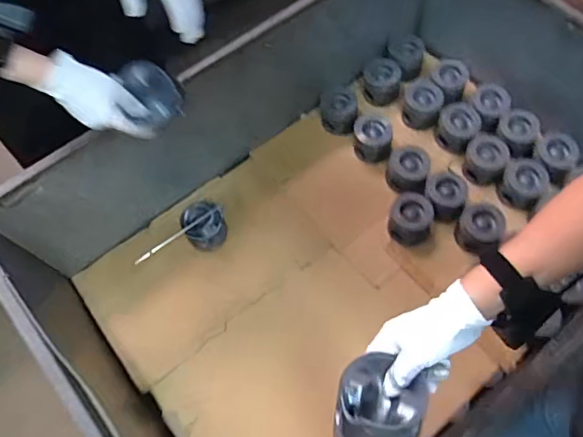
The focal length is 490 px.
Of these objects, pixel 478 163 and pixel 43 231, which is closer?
pixel 43 231

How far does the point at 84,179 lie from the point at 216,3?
1.058 meters

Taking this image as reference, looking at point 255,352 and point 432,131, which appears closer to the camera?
point 255,352

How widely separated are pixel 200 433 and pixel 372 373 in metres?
0.547

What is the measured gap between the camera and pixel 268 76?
119.5 centimetres

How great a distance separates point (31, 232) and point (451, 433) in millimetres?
826

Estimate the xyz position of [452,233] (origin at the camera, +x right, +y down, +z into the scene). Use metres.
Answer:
(0.339, 0.032, 1.013)

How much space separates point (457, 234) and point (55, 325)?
810 mm

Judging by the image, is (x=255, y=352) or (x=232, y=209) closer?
(x=255, y=352)

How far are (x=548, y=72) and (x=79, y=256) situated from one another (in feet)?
3.638

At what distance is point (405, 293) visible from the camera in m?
0.992

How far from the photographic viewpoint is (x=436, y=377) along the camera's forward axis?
48.6 cm

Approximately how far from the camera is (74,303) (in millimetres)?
1007

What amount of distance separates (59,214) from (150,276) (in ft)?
0.810

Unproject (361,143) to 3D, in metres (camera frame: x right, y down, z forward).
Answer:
(0.160, -0.171, 1.115)

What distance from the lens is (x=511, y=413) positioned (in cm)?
64.3

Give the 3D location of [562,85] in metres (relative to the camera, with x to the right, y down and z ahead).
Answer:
(0.630, -0.308, 1.110)

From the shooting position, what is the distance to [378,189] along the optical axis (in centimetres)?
122.2

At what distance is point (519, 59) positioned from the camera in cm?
111.2

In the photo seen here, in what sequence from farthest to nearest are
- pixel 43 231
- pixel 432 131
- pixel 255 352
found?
pixel 432 131 > pixel 255 352 > pixel 43 231

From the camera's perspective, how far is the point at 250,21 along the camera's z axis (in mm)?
1860

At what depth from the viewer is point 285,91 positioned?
4.036 ft

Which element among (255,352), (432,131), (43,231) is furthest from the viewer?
(432,131)
